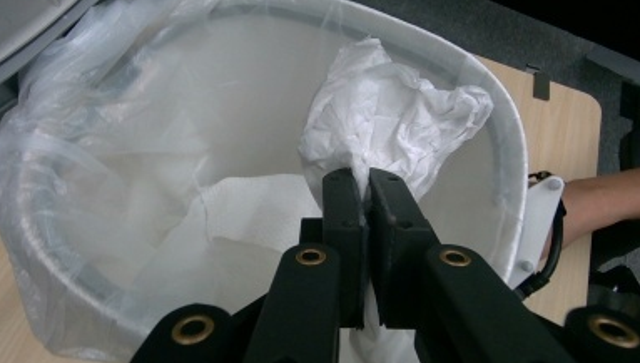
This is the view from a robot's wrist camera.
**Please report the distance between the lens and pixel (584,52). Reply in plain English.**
Along the camera's viewing axis, pixel (584,52) is 1427 mm out.

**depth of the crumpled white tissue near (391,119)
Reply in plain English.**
The distance between the lens and the crumpled white tissue near (391,119) is 136 mm.

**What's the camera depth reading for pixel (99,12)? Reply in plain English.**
The z-distance from the camera to pixel (99,12) is 162 mm.

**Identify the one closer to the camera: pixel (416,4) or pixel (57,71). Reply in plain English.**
Comparing pixel (416,4) with pixel (57,71), the nearer to the camera is pixel (57,71).

